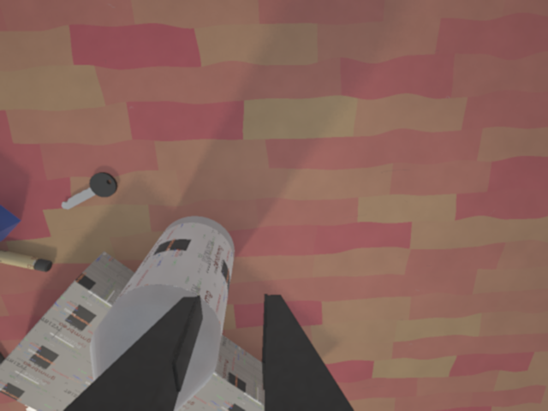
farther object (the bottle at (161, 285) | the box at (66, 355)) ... The box
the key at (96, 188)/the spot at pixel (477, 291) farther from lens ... The spot at pixel (477, 291)
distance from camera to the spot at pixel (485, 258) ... 29.9cm
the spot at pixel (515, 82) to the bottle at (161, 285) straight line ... 30.1cm
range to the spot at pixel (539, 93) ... 24.9cm
